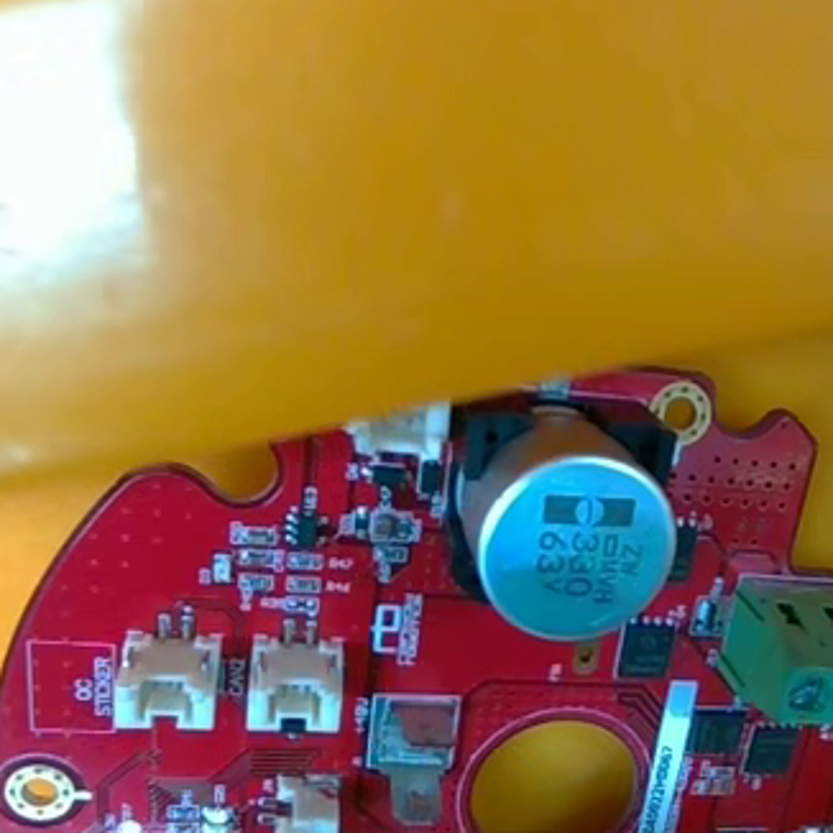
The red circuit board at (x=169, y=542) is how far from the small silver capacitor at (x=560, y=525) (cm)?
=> 3.6
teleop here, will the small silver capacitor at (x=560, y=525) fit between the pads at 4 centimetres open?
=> yes
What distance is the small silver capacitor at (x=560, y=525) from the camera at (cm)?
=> 7.6
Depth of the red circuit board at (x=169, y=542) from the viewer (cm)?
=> 8.7
